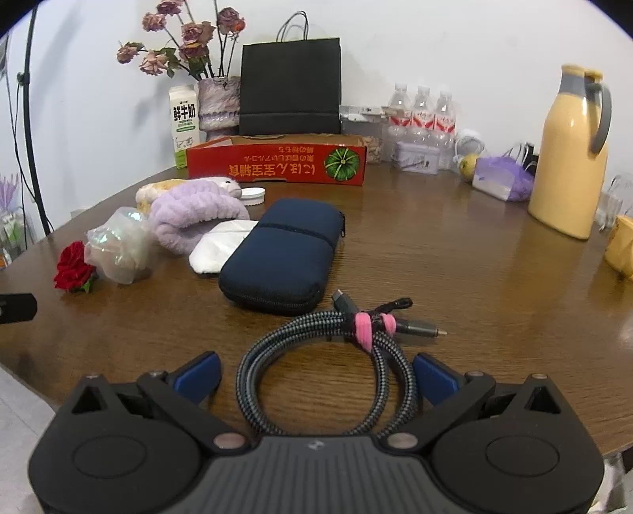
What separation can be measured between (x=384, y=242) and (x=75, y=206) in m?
1.411

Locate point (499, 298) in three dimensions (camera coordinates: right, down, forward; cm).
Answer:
(15.7, 1.2, 21.9)

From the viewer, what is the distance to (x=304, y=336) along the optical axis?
16.0 centimetres

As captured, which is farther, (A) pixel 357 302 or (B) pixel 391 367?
(A) pixel 357 302

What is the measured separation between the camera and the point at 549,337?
0.177 meters

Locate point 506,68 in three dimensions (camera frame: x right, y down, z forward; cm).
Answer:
(53.9, -61.8, 52.8)

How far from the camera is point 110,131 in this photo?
787 millimetres

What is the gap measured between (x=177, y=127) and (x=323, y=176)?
0.457m

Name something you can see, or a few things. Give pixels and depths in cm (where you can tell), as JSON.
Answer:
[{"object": "coiled braided cable", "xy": [328, 356]}, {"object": "case", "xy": [285, 253], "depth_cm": 21.0}]

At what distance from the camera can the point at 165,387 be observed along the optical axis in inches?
2.97

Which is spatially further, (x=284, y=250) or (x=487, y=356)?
(x=284, y=250)

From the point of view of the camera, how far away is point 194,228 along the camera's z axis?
0.258 metres

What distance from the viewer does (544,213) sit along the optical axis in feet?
1.294

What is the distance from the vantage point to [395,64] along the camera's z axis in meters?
0.606

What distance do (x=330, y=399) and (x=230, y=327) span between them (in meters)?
0.083

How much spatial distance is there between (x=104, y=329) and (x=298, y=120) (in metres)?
0.642

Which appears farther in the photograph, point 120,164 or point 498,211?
point 120,164

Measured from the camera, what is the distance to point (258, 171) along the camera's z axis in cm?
48.3
